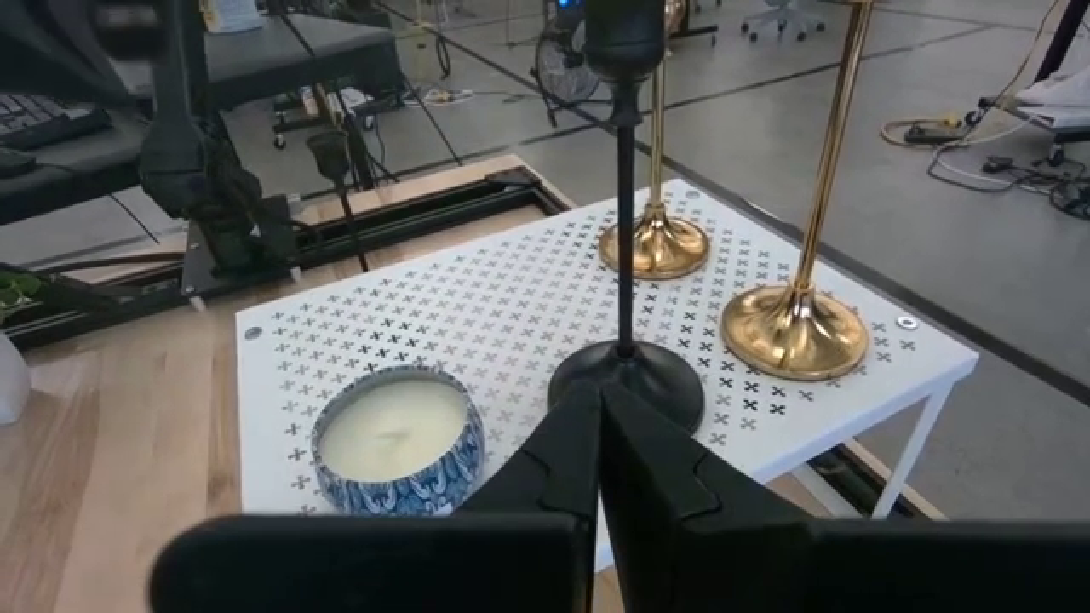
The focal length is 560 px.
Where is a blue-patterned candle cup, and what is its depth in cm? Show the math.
Location: (377, 445)
Edges: (312, 441), (482, 441)
Size in pixels = 482 - 312 = 170 px
True size ≈ 6.0 cm
Distance from the camera = focal length * true size / size in pixels = 560 * 6.0 / 170 = 19.8 cm
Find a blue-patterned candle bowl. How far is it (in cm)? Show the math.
Location: (421, 494)
Edges: (312, 441), (482, 441)
Size in pixels = 482 - 312 = 170 px
True size ≈ 6.0 cm
Distance from the camera = focal length * true size / size in pixels = 560 * 6.0 / 170 = 19.8 cm
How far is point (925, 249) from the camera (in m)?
2.008
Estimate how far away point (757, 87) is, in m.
3.447
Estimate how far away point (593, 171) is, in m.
2.678
